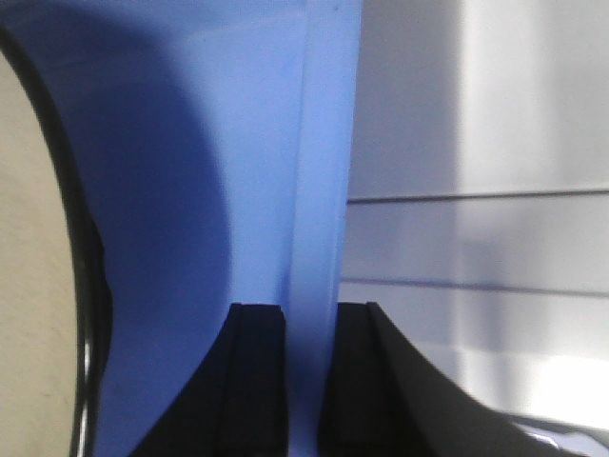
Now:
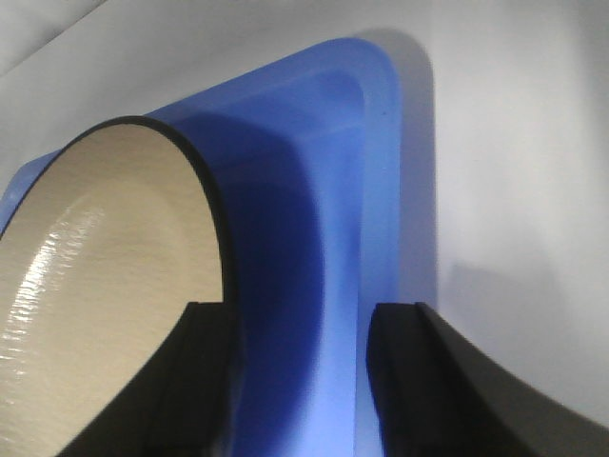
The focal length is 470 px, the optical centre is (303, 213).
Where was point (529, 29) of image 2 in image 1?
out of view
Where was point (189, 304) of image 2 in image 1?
on the gripper
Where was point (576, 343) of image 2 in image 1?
[565, 16]
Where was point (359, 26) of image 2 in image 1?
out of view
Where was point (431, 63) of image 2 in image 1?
out of view
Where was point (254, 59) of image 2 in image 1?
out of view
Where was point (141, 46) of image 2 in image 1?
out of view
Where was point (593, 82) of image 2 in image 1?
out of view
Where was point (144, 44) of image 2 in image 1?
out of view
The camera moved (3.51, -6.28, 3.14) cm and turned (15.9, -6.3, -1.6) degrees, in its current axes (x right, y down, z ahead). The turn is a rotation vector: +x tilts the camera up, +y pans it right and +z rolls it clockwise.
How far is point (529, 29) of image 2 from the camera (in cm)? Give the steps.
Match in image 1: out of view, so can't triangulate
Depth ≈ 18.6 cm
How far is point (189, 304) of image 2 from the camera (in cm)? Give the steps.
Match in image 1: it moves with the camera, so can't triangulate
Depth ≈ 10.5 cm
